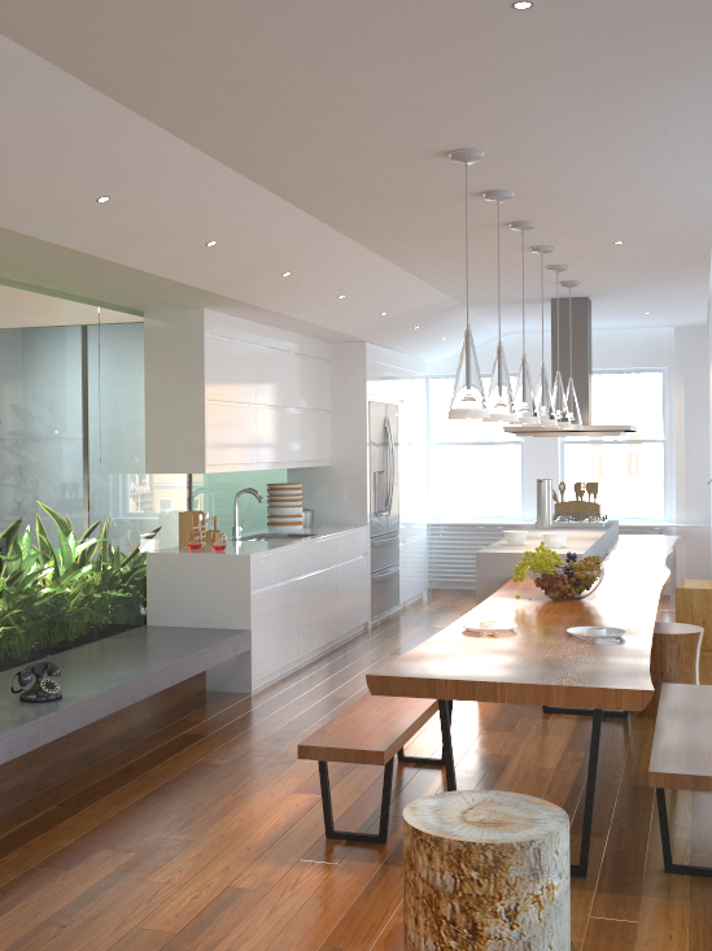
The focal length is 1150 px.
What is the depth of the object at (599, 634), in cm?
440.2
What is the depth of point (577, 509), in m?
9.089
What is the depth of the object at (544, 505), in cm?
831.2
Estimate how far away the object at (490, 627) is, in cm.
457.9
